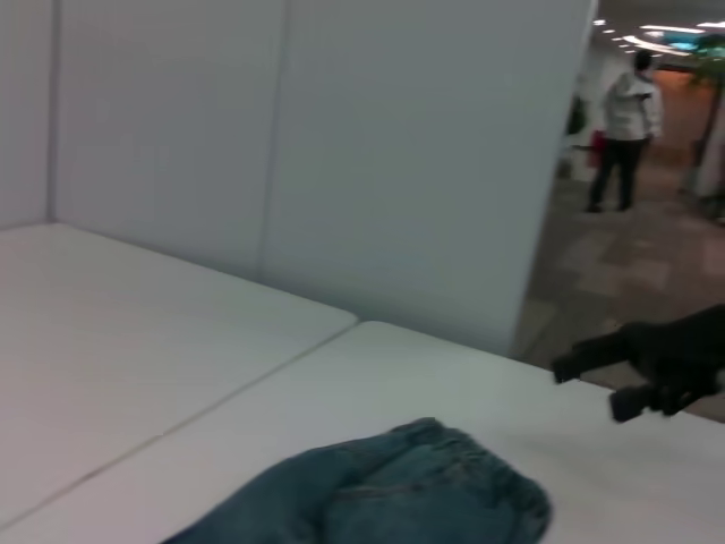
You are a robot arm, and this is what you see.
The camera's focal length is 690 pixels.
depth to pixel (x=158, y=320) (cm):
83
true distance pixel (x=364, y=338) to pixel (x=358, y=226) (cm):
18
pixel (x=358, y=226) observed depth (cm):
97
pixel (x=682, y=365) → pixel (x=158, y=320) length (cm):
57
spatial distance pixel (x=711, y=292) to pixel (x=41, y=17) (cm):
383
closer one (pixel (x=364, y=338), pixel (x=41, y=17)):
pixel (x=364, y=338)
